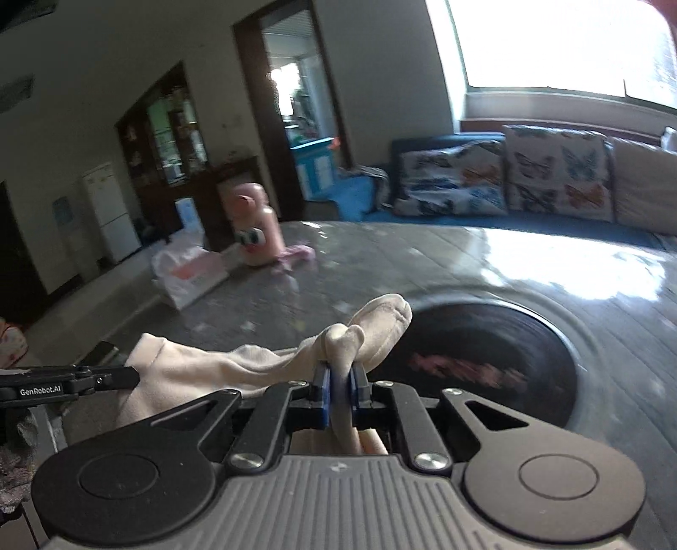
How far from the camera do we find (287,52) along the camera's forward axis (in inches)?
126.41

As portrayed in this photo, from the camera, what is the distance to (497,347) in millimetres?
293

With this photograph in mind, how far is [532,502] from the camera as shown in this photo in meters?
0.039

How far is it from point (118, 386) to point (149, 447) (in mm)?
206

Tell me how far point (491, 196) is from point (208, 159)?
109.18 inches

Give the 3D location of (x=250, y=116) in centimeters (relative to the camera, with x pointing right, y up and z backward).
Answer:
(-78.8, 157.5, -240.8)

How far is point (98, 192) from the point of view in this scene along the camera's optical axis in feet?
10.852

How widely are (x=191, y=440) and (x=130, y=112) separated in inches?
200.31

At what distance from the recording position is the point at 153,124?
11.018ft

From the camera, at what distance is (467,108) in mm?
2016

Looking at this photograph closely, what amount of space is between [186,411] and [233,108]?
3.097 m

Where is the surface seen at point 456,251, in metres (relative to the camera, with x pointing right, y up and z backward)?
(0.191, 0.068, -0.483)

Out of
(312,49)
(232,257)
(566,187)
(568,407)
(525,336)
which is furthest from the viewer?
(312,49)

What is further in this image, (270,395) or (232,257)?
(232,257)

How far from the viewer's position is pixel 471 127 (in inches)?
69.02

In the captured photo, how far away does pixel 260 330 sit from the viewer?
0.407 m

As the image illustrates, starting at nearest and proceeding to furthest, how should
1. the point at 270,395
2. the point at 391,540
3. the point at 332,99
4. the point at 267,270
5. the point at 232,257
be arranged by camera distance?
the point at 391,540
the point at 270,395
the point at 267,270
the point at 232,257
the point at 332,99

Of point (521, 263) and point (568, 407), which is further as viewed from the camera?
point (521, 263)

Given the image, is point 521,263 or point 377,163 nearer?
point 521,263

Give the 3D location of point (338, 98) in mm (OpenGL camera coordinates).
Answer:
(-3, 1398, -1953)

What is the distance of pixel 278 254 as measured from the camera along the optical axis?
588mm

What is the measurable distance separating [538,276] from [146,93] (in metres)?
4.438

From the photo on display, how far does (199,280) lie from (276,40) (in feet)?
13.453
